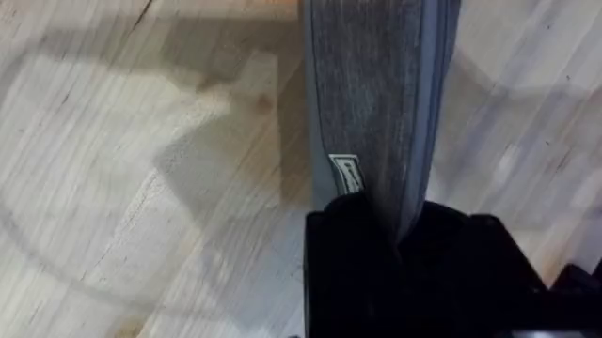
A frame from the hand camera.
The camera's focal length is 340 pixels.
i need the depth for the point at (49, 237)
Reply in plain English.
The depth of the point at (49, 237) is 20.2 centimeters.

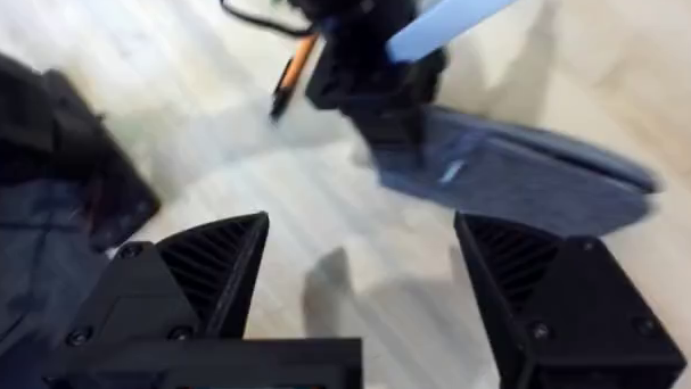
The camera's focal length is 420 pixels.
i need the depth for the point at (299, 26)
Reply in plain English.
The depth of the point at (299, 26) is 42.9 centimeters.

